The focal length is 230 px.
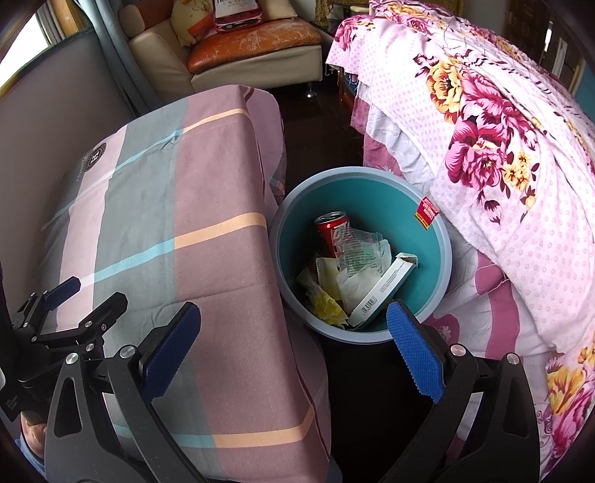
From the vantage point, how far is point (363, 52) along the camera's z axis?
396 millimetres

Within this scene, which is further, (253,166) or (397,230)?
(397,230)

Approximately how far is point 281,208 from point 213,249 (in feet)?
0.362

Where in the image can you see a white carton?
(383, 293)

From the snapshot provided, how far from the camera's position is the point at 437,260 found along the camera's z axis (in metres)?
0.262

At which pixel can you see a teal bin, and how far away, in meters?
(428, 260), 0.291 meters

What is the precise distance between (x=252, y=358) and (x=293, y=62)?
1157 mm

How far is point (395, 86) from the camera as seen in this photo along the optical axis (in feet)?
1.131

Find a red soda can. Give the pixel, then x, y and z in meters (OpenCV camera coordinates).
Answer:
(329, 232), at (0.053, -0.012, 0.341)

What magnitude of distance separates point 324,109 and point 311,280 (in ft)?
3.550

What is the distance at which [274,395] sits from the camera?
0.527 feet

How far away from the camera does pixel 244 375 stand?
17.0 centimetres

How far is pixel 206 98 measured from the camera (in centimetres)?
35.6

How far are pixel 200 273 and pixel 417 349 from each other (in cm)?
19.8

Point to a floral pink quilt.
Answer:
(502, 148)

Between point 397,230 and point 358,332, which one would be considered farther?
point 397,230

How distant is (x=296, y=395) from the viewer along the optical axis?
0.166m

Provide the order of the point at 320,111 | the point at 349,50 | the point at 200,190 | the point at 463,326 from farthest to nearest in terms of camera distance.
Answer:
the point at 320,111, the point at 349,50, the point at 463,326, the point at 200,190

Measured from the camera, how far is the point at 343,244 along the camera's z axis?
0.331 metres

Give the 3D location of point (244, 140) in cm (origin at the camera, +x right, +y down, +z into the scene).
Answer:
(-6.8, -13.7, 28.7)

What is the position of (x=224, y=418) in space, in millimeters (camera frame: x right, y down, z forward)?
(-62, 161, 152)
